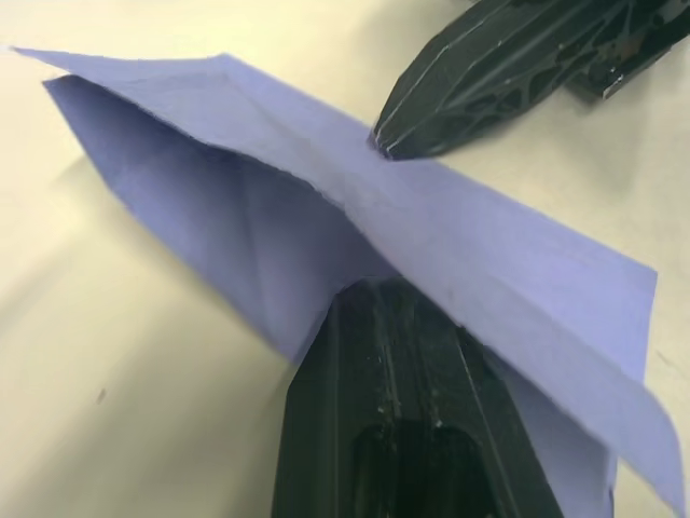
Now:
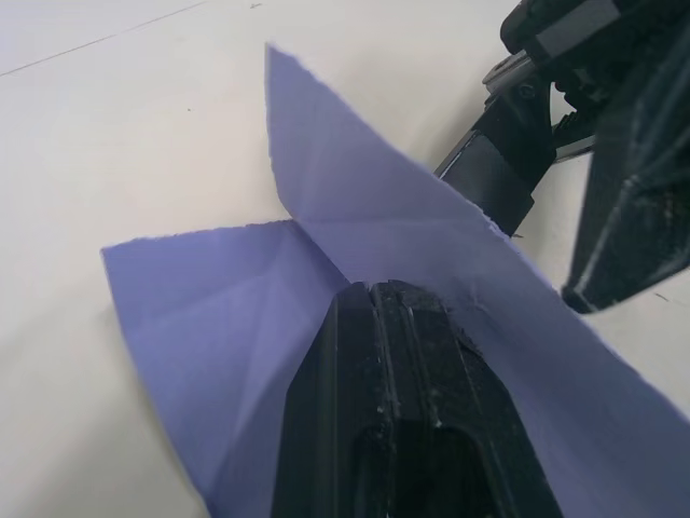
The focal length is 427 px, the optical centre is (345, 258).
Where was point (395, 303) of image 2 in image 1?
on the gripper
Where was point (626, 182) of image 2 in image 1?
moved
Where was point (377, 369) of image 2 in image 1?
on the gripper
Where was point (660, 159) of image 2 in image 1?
moved
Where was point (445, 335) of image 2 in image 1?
on the gripper
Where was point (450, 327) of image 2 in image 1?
on the gripper
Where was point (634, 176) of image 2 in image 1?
moved
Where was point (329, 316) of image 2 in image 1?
on the gripper
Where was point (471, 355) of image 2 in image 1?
on the gripper
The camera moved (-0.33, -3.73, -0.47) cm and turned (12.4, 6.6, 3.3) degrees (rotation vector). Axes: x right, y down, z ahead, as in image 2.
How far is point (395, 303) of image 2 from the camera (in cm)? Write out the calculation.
Match in image 1: it moves with the camera, so can't triangulate
Depth by eye ≈ 7.4 cm
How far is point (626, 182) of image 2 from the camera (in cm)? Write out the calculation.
Match in image 1: it moved, so can't triangulate
Depth by eye ≈ 6.4 cm
